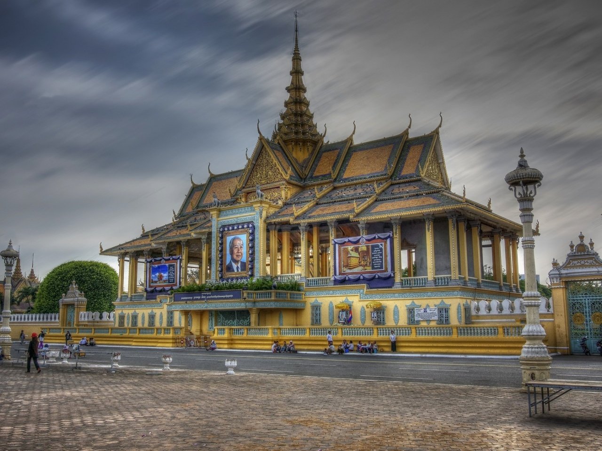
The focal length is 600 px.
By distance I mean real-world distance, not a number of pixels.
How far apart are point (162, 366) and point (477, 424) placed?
14.5m

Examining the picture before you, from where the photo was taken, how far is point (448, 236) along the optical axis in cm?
3628

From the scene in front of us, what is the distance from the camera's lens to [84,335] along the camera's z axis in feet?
137

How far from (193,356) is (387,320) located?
11957 millimetres

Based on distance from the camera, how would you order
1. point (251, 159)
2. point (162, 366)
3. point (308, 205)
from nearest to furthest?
point (162, 366), point (308, 205), point (251, 159)

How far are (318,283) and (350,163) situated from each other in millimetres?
11220

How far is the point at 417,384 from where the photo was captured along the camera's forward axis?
1397cm

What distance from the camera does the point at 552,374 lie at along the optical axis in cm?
1537

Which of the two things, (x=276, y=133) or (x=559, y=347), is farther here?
(x=276, y=133)

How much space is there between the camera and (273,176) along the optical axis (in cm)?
4512

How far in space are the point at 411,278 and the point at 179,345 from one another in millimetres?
14164

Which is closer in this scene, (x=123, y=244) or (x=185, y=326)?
(x=185, y=326)

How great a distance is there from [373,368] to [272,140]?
3502cm

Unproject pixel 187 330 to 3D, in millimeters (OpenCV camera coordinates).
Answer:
(-7431, 6908, 38969)

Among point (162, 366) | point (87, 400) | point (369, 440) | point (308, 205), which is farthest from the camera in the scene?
point (308, 205)

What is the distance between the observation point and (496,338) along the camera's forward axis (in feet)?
78.5

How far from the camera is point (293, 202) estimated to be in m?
42.0

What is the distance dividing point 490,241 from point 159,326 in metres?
24.3

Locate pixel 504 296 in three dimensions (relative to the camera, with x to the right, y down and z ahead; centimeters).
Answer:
(1278, 444, 3734)

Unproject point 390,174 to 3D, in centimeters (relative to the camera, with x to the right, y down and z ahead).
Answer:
(604, -347, 4016)

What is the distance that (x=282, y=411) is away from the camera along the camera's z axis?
33.0 ft

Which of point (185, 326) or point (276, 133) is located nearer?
point (185, 326)

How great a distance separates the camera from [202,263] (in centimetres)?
4544
